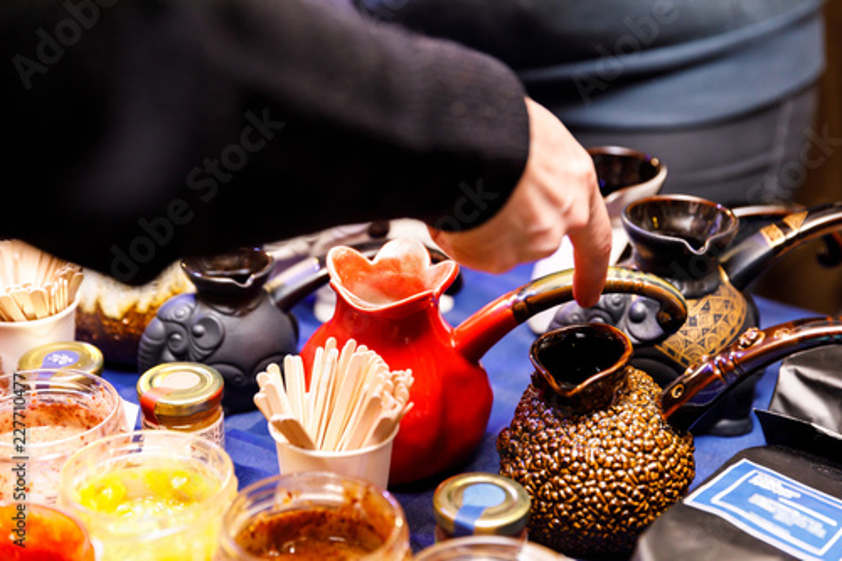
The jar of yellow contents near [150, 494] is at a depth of 66.3 centimeters.
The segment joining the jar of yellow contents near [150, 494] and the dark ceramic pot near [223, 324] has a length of 16.9 centimeters.
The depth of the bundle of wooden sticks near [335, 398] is 68.0 centimeters.
